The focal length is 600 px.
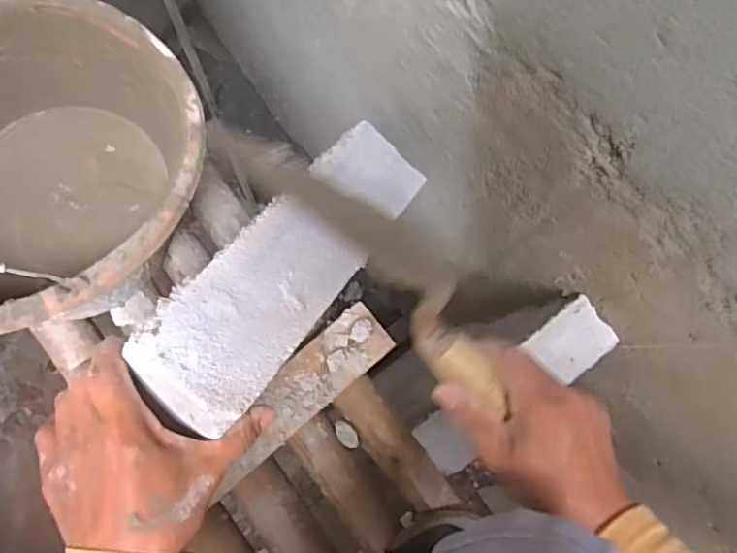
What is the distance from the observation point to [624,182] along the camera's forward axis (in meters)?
0.540

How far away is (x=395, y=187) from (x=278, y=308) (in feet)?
0.515

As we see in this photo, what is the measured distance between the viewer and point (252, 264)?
1.259 ft

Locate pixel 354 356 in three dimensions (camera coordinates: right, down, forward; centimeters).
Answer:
(-1.4, 7.7, 58.0)

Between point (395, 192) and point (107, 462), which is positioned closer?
point (107, 462)

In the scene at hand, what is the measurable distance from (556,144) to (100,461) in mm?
491

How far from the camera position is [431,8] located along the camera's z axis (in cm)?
64.9

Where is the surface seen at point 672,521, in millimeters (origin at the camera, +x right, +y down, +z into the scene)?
(527, 424, 1044)

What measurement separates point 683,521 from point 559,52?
0.876 metres

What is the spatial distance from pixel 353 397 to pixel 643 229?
323 mm

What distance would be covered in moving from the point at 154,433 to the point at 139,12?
179.8 cm

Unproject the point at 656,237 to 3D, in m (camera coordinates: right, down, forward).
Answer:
(0.263, -0.036, 0.551)

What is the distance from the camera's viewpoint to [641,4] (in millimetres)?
398

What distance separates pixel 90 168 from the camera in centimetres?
57.7

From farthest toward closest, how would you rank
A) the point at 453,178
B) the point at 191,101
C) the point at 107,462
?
the point at 453,178
the point at 191,101
the point at 107,462

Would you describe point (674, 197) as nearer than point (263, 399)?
Yes

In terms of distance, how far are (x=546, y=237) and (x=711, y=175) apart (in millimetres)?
334

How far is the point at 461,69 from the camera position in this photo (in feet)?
2.234

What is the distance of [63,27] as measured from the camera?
488 mm

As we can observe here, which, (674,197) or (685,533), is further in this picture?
(685,533)

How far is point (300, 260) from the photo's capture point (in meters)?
0.403

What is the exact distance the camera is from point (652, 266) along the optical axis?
0.591 meters

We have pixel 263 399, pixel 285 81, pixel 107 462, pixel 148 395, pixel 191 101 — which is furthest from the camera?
pixel 285 81
